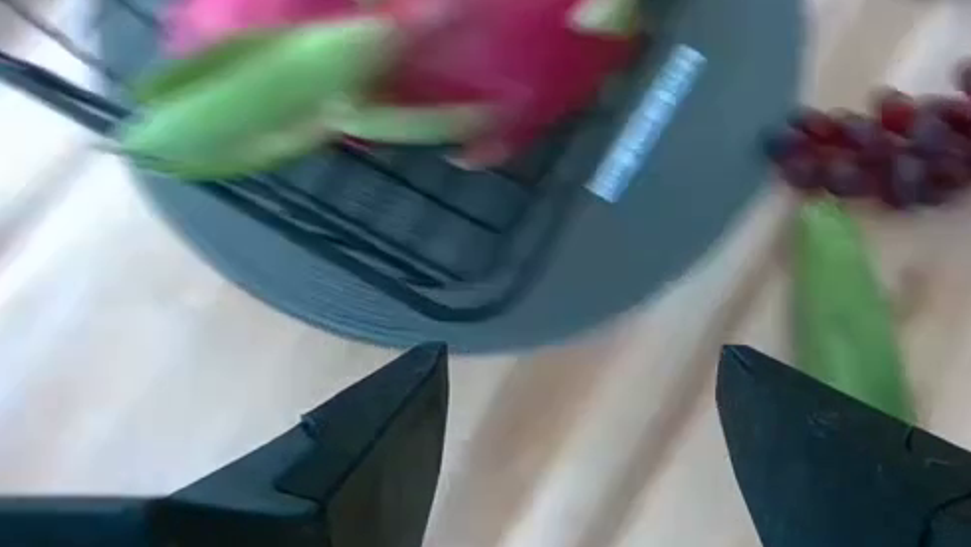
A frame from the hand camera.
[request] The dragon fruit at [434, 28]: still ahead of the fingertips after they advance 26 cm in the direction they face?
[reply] no
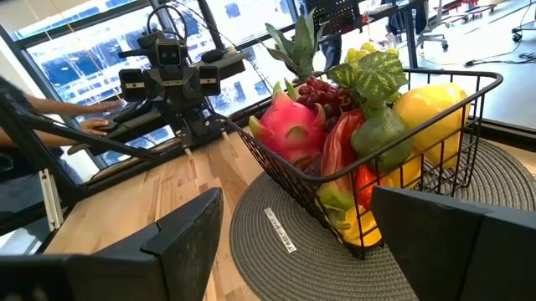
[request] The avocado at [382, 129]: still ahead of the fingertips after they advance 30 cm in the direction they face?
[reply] no
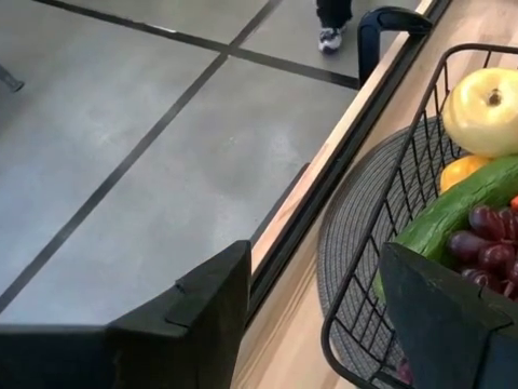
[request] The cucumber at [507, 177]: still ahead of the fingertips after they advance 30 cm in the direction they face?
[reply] no
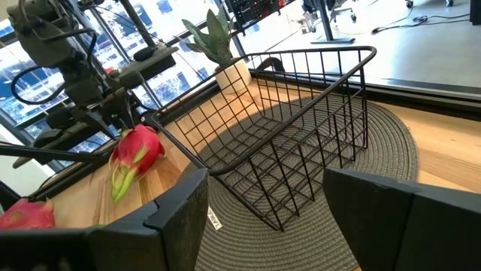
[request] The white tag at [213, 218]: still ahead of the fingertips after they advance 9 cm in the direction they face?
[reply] yes
